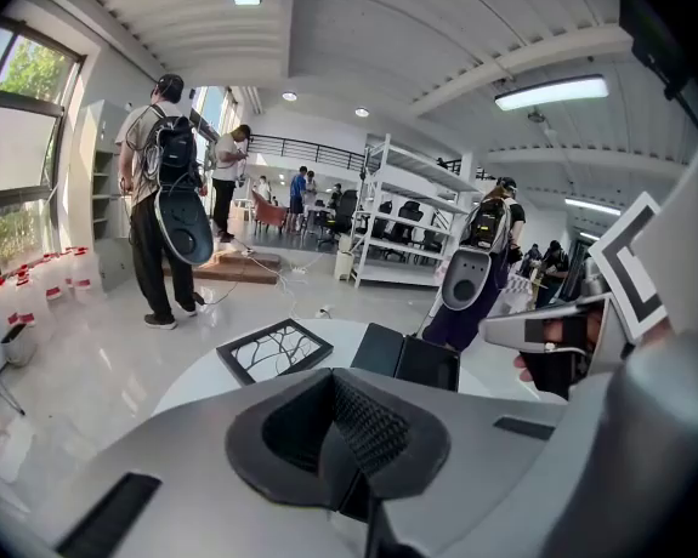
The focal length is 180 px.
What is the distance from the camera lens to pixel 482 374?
1.35m

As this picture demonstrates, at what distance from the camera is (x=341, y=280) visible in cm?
258.3

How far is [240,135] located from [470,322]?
3.22 meters

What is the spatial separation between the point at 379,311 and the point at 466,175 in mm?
3126

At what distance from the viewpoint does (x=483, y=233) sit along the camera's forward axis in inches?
45.62

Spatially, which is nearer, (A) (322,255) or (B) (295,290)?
(B) (295,290)

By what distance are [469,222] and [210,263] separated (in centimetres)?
273.2

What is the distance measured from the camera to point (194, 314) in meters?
1.16

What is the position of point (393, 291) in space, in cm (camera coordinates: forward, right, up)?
(268.1, 66.2, -18.7)

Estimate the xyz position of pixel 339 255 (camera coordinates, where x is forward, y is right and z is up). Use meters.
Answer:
(2.584, -0.136, 0.337)

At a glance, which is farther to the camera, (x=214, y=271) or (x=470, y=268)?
(x=214, y=271)

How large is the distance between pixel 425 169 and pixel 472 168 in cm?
140.4

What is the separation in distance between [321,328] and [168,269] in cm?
236.5

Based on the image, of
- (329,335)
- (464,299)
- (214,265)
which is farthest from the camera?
(214,265)

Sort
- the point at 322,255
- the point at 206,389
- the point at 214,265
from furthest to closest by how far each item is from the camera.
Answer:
the point at 322,255 → the point at 214,265 → the point at 206,389

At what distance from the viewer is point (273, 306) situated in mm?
1588

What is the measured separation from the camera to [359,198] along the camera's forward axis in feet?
8.56

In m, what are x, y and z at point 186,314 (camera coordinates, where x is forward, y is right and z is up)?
(1.119, -1.283, -0.286)

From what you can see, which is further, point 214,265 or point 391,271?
point 391,271

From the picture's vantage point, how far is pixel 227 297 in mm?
1512

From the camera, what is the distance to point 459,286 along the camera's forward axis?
1252 mm

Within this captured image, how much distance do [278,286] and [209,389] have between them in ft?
6.20

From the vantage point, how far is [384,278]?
2.57 meters
